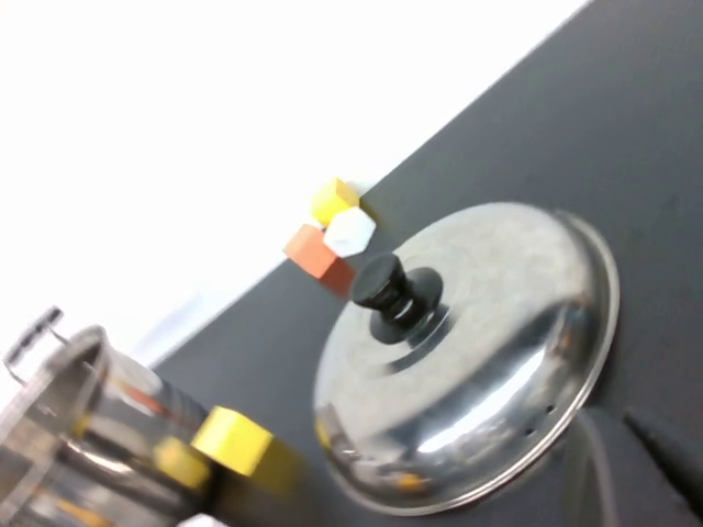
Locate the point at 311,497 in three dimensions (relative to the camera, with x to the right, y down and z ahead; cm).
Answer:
(-2.5, 14.6, 44.5)

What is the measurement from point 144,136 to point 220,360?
231 mm

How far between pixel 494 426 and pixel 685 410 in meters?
0.087

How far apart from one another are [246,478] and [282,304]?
193 mm

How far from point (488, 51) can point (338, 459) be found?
0.392 m

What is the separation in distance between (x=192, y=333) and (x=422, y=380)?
46.7 centimetres

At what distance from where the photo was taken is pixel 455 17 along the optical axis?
0.582 meters

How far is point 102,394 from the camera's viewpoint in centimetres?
49.1

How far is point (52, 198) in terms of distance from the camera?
679 millimetres

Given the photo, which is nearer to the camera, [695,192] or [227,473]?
[695,192]

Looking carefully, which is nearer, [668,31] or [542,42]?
[668,31]

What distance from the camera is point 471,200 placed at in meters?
0.526

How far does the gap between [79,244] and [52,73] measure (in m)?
0.186

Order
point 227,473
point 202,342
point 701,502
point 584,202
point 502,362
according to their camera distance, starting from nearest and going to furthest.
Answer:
point 701,502 → point 502,362 → point 584,202 → point 227,473 → point 202,342

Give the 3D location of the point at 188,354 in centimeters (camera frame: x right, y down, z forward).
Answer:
(-17.9, 8.5, 74.3)

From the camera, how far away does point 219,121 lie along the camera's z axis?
634mm

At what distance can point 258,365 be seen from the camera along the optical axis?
0.612 m

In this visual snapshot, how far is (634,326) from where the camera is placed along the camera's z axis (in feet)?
1.123

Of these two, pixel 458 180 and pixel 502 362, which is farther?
pixel 458 180

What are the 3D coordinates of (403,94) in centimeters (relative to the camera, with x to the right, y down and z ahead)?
(5.1, -17.1, 62.3)

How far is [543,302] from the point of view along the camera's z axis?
0.352 metres

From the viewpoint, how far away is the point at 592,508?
0.322ft

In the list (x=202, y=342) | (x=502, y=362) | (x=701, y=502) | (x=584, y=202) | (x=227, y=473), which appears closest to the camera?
(x=701, y=502)
